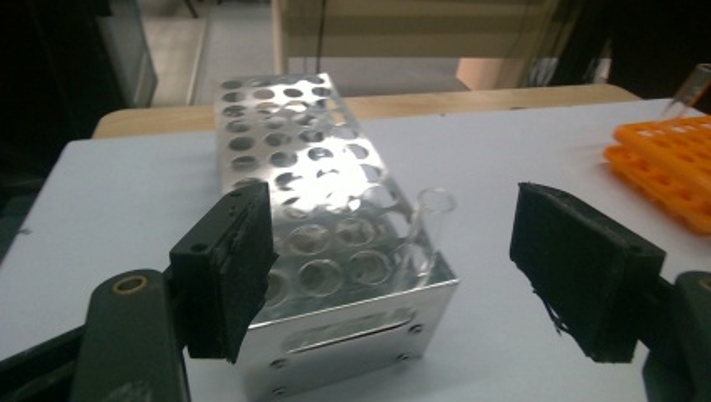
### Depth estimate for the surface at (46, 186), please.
0.302 metres

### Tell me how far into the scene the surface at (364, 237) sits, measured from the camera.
0.184 metres

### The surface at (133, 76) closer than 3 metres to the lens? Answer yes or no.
yes

